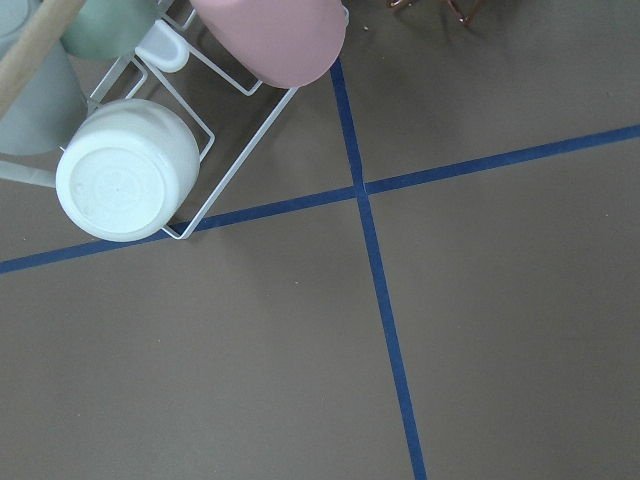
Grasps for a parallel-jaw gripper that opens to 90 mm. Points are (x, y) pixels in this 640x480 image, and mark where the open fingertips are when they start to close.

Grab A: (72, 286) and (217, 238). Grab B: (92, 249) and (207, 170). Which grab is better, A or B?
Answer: B

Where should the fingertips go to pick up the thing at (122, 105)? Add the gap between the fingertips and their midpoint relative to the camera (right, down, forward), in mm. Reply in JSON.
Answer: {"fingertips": [[66, 141], [215, 174]], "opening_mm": 84, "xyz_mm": [-97, -46, 249]}

